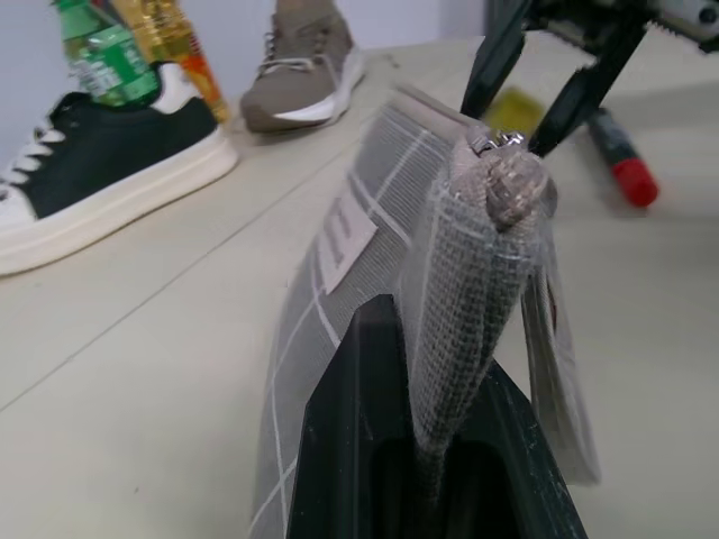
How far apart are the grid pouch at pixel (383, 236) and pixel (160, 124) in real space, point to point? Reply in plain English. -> The grid pouch at pixel (383, 236) and pixel (160, 124) sit about 0.356 m from each other.
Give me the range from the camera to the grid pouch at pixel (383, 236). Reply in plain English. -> The estimated depth of the grid pouch at pixel (383, 236) from the camera is 0.124 m.
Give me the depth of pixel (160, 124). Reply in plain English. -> In camera coordinates, pixel (160, 124) has a depth of 0.400 m.
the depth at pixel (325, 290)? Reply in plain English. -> Pixel (325, 290) has a depth from the camera of 0.147 m.
